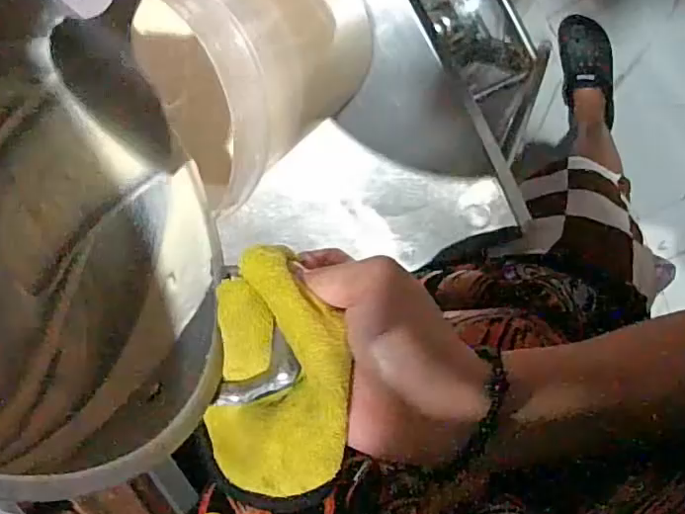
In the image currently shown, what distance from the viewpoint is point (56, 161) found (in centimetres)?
35.0

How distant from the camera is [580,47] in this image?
42.94 inches

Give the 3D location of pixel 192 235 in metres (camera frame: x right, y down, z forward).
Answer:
(-0.080, -0.011, 0.317)

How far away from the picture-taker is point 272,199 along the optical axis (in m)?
0.600

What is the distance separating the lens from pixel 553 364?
0.244m

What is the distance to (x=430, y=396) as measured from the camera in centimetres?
23.5

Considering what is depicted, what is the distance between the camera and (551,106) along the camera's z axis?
1177 millimetres

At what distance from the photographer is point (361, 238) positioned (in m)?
0.572

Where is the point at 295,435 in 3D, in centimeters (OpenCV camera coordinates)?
(-1.7, 7.6, 24.9)

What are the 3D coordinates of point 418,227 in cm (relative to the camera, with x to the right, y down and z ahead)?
(6.8, -2.5, 54.3)

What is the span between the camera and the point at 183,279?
12.22 inches

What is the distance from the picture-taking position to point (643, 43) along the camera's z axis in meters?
1.050
